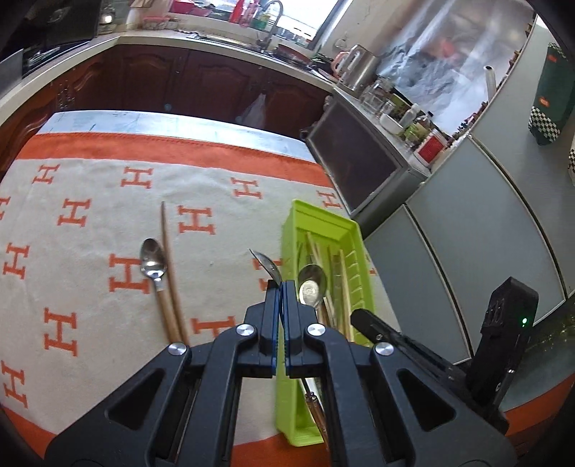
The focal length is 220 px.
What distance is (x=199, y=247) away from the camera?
251mm

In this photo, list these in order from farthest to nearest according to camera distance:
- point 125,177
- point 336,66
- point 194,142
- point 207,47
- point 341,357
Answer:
point 336,66, point 207,47, point 194,142, point 125,177, point 341,357

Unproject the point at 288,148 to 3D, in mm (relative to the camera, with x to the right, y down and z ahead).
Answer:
(15, -185, 507)

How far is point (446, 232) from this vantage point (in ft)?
1.687

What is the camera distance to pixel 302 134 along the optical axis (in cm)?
116.2

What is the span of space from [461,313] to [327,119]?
1017 millimetres

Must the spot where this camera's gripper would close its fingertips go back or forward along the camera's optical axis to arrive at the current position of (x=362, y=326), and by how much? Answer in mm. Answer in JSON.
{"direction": "forward", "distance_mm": 40}

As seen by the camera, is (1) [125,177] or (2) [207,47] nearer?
(1) [125,177]

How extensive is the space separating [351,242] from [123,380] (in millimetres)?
352

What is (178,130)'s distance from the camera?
1.230 feet

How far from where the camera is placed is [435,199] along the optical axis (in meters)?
0.556

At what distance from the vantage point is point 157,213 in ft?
0.821

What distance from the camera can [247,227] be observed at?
0.987 feet

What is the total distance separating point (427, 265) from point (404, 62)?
45.40 inches

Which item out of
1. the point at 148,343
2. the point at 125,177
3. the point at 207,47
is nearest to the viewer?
the point at 148,343

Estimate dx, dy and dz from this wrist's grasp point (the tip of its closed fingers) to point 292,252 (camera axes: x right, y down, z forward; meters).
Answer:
(0.013, -0.004, 0.124)

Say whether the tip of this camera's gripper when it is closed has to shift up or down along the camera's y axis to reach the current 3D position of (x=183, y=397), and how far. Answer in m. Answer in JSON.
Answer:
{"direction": "down", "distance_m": 0.022}

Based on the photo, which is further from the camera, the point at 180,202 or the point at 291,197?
the point at 291,197

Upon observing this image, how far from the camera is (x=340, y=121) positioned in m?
0.936

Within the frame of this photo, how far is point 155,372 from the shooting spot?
0.051 metres

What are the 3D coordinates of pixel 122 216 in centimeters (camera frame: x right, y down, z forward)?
(-19.7, -1.1, 22.2)

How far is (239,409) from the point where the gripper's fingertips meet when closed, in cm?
15.1

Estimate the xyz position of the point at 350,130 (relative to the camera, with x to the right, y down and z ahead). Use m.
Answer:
(0.302, -0.416, 0.876)

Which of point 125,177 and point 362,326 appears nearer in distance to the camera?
point 362,326

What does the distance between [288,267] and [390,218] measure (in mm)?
585

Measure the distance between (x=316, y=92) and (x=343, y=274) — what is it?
100.3 centimetres

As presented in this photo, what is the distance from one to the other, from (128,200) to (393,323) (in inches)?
17.32
